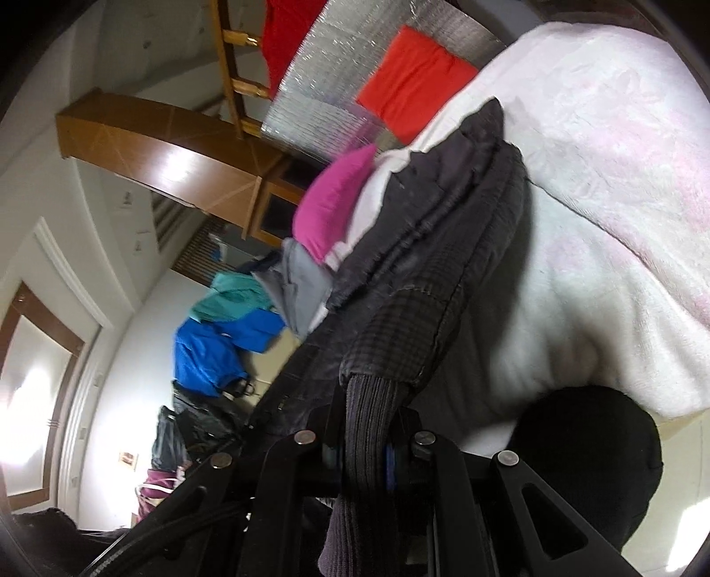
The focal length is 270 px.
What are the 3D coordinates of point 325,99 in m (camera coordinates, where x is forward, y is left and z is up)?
(0.853, 0.142, 0.859)

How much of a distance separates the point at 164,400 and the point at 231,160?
3.371 metres

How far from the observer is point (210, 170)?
1.022 meters

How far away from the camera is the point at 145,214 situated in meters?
2.574

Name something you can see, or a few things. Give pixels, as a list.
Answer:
- blanket (599, 177)
- jacket (426, 248)

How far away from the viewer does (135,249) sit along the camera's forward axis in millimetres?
2685

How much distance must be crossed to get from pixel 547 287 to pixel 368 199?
67.7 centimetres

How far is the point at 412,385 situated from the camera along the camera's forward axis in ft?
0.328

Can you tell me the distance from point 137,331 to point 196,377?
3.502 m

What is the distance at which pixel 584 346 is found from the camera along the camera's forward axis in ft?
0.427

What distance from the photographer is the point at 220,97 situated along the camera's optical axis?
1854 mm

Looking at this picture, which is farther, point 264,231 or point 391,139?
point 264,231

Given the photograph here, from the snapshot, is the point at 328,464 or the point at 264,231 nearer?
the point at 328,464

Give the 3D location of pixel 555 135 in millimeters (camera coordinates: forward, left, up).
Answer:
(192, -211, 191)

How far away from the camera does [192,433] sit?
34.8cm

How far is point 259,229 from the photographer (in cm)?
130.5

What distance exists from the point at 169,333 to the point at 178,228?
64.13 inches

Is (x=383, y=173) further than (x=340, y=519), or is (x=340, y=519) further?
(x=383, y=173)
